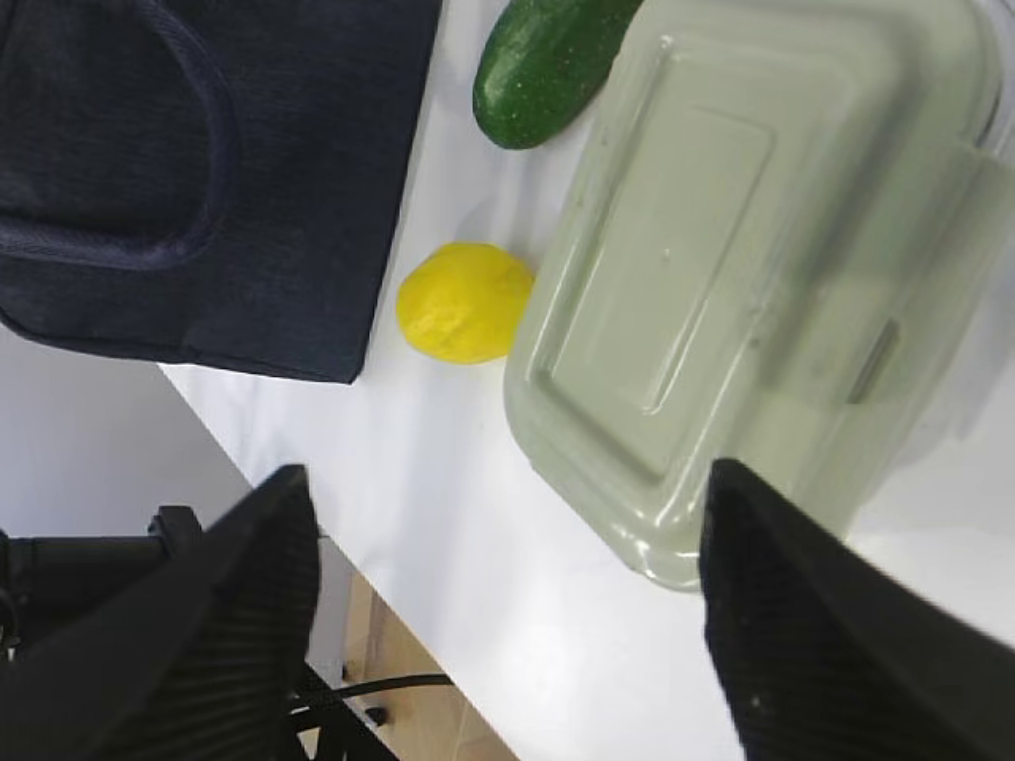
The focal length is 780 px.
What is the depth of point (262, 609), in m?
0.096
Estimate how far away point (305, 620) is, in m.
0.113
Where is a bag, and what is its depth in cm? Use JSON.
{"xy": [206, 151], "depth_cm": 34.2}
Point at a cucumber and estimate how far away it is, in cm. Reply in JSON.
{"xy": [551, 48], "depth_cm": 27.1}
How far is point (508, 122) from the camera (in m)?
0.297
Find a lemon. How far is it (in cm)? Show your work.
Pixel: (460, 308)
Opposite edges: (440, 359), (481, 243)
Apparent span = sqrt((481 - 440)^2 + (359 - 243)^2) = 123 px
Real span ≈ 4.9 cm
Depth = focal length * real span / apparent span = 780 * 4.9 / 123 = 31.1 cm
